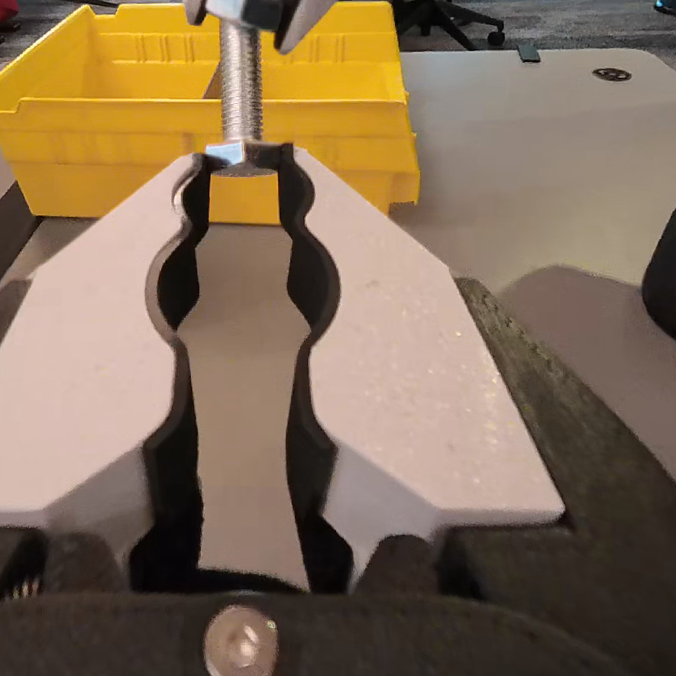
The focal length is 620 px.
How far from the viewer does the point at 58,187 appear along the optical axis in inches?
15.99

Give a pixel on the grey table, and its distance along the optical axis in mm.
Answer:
(585, 162), 511 mm

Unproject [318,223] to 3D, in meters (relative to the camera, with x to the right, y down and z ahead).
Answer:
(-0.004, -0.020, 0.105)

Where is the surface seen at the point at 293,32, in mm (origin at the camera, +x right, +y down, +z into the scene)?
(-10, -71, 132)

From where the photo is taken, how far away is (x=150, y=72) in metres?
0.53

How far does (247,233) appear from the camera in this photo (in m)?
0.43

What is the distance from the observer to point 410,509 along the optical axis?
0.230ft

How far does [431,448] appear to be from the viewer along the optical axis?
0.246 feet

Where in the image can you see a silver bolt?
(241,91)

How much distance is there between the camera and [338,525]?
8.3cm

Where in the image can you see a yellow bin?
[307,91]

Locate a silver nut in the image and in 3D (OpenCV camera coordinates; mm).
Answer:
(242, 3), at (-20, -71, 119)

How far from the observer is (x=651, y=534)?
71mm

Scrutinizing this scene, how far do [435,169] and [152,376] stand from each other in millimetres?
455

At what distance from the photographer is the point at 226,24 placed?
124 millimetres
